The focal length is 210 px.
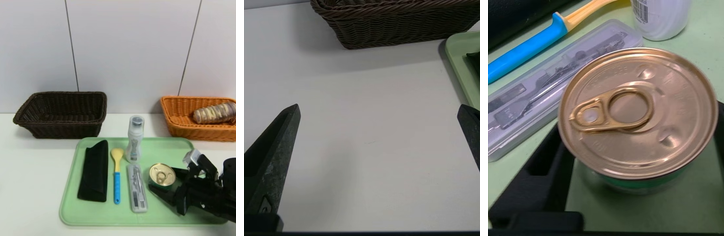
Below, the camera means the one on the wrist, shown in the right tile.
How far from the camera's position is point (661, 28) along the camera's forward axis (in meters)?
0.155

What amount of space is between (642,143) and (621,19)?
14.1 centimetres

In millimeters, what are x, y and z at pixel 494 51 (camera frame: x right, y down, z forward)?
(-96, -57, 193)

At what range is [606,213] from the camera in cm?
10.8

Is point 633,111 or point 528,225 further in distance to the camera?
point 633,111

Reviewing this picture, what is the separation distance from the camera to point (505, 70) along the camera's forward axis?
0.168 m

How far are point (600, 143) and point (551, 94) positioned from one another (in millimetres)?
67

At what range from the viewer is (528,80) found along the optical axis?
0.152 m

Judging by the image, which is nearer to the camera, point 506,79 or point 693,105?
point 693,105

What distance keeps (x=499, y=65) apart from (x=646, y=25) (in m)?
0.114

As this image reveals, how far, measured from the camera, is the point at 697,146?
0.271 feet

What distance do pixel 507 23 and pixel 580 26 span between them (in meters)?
0.060

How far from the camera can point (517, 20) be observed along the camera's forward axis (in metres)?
0.190

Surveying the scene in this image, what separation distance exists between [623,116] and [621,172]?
2.5 cm

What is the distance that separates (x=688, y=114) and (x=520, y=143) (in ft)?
0.328

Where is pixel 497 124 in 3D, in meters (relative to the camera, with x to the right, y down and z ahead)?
(-0.065, 0.004, 0.134)

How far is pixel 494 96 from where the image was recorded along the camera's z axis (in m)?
0.148

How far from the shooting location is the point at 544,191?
0.077 metres

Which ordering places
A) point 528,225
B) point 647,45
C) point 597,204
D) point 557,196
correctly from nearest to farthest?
point 528,225
point 557,196
point 597,204
point 647,45

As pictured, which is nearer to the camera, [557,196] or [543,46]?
[557,196]

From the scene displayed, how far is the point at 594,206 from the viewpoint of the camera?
0.364 feet

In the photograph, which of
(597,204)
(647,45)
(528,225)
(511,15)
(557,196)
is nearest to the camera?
(528,225)

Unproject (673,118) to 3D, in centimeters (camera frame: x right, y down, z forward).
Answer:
(2.9, 0.0, 9.0)
